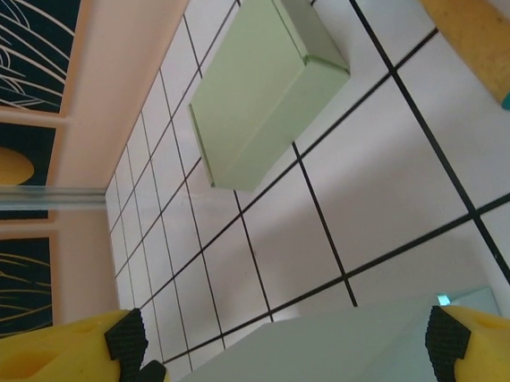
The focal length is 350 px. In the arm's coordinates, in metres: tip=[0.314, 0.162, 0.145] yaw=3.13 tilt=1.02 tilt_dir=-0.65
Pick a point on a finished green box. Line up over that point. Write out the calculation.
Finished green box: pixel (278, 67)
Spot straight below the gripper: (499, 274)
Offset right in the picture ~ -0.114 m
Offset up in the picture ~ 0.135 m
Picture right, in the arm's axes = (cos(yaw), sin(yaw)) = (cos(3.13), sin(3.13)) = (-1.000, 0.012)
Picture up, in the arm's axes = (-sin(yaw), cos(yaw)) = (-0.012, -1.000)
Move = offset right * picture right + offset up * picture up = -0.114 * (-1.000, 0.012) + 0.135 * (-0.012, -1.000) = (0.112, -0.136) m
New position = tip + move = (0.314, 0.162) + (0.112, -0.136) = (0.426, 0.026) m
Length of the move = sqrt(0.112**2 + (-0.136)**2) = 0.176 m
Lined up already (within 0.02 m)? 0.176 >= 0.02, so no
